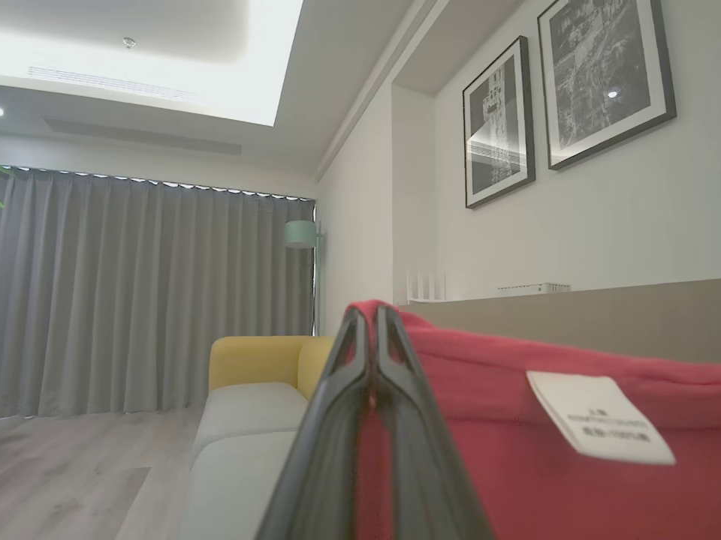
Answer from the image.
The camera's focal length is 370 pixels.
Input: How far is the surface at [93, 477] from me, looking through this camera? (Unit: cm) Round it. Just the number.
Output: 180
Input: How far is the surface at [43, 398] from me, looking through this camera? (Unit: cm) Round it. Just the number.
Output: 293
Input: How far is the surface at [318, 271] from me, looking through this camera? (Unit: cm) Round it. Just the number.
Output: 369
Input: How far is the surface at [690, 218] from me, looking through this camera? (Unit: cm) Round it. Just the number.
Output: 90
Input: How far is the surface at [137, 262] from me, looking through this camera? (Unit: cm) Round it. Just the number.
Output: 335
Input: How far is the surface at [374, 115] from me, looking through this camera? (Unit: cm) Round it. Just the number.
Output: 243
